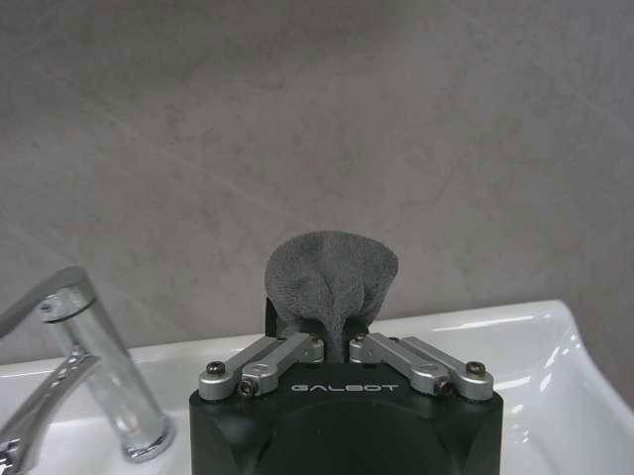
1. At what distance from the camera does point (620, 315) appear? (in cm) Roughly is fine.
33 cm
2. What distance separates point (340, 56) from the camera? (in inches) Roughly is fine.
11 in
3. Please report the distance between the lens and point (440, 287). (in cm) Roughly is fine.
34 cm
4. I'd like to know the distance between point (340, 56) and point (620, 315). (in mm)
317 mm
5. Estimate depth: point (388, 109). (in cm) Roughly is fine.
29 cm
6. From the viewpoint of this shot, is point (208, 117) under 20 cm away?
Nope
